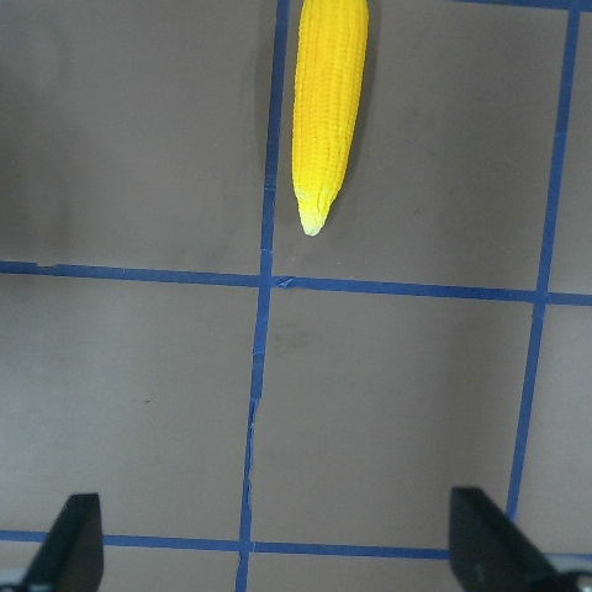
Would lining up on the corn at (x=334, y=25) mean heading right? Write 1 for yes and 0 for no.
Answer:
1
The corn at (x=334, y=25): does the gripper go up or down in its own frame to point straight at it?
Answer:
Shift up.
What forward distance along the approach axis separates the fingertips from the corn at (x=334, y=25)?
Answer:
280 millimetres from the fingertips.
